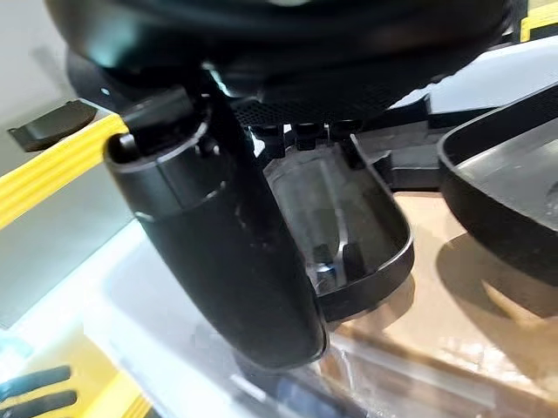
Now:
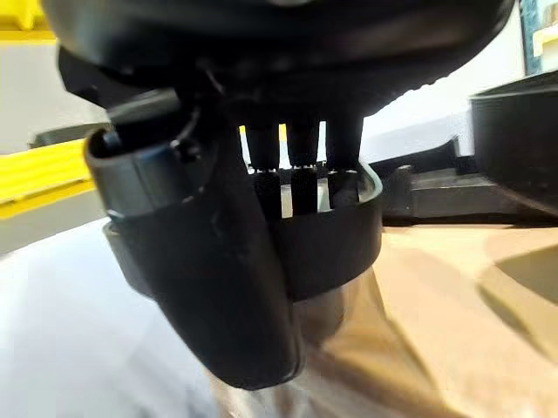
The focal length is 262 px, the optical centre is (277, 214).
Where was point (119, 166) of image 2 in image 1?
on the gripper
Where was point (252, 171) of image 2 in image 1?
hidden
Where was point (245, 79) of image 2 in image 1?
on the gripper
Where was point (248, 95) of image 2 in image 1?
on the gripper
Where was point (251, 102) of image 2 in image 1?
on the gripper
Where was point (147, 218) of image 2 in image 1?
on the gripper
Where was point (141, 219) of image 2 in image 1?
on the gripper
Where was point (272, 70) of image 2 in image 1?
on the gripper
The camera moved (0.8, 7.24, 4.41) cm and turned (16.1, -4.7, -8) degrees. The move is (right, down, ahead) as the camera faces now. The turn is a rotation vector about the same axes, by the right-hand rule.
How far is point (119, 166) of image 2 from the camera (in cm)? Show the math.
Same point in image 1: it moves with the camera, so can't triangulate
Depth: about 5.3 cm
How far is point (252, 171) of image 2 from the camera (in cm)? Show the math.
Same point in image 1: hidden, so can't triangulate
Depth: about 11.7 cm
